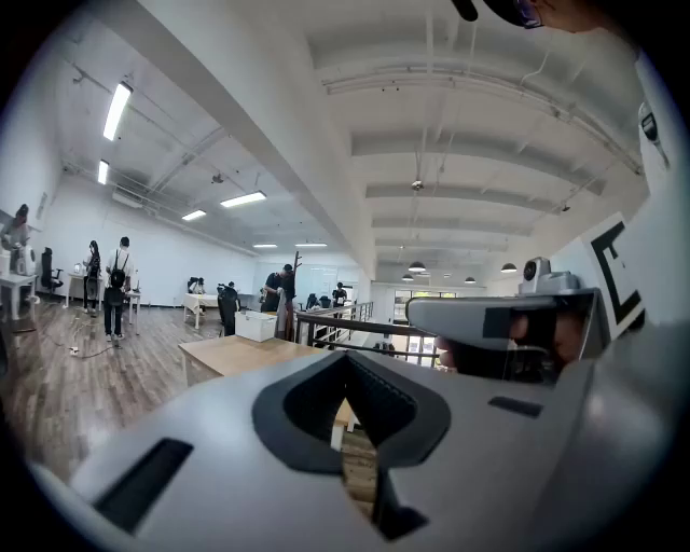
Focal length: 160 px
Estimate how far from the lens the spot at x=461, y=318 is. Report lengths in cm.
8.8 centimeters, roughly.
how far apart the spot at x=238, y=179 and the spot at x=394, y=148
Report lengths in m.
Best guess: 3.130 meters.
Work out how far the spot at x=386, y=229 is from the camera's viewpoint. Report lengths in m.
The camera is 4.745 meters from the spot at x=386, y=229.
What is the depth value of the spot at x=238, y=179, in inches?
Looks like 112.4 inches.
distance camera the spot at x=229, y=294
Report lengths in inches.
64.9 inches from the camera.
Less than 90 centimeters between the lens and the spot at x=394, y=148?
no
